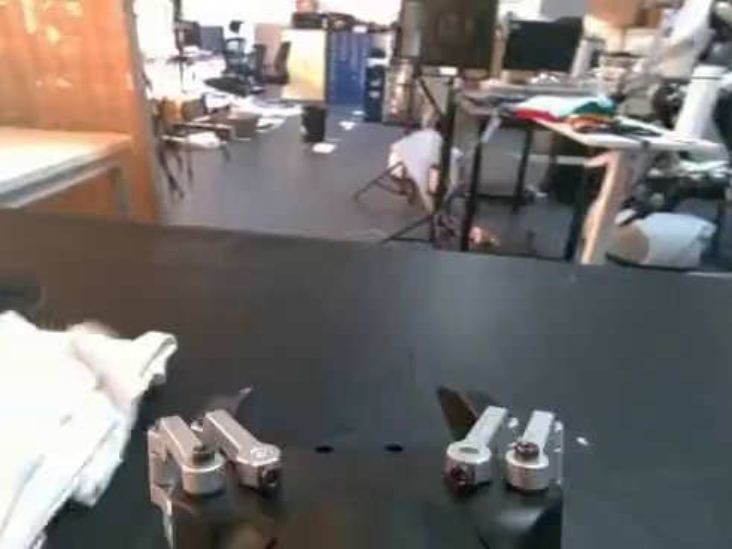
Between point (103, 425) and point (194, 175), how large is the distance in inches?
158.50

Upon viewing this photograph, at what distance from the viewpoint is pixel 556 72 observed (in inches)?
147.77

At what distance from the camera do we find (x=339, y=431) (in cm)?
33.6

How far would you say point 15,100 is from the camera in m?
1.386

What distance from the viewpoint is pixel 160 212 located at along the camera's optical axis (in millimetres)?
1192

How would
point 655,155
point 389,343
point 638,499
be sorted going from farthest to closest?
point 655,155, point 389,343, point 638,499

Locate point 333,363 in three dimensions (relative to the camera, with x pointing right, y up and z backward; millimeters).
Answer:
(-28, -74, -407)

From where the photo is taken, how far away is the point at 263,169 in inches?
169.62

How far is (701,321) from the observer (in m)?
0.515

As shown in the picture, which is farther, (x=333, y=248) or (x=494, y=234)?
(x=494, y=234)

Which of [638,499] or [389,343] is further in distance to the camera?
[389,343]

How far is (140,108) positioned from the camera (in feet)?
3.779

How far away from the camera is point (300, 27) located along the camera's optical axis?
579.2cm

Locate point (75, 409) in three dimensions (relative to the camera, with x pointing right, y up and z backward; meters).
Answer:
(-0.188, -0.087, -0.297)

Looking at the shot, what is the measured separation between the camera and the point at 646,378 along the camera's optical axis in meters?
0.422

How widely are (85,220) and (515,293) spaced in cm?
59.1

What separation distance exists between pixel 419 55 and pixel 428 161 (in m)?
1.291

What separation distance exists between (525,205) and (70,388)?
3710 millimetres

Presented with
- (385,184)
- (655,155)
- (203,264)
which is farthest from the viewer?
(385,184)

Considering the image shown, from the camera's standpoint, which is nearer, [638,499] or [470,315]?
[638,499]

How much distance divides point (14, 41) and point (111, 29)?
0.314 meters

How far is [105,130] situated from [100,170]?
1.137ft

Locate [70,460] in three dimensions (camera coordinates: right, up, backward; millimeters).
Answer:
(-170, -107, -263)
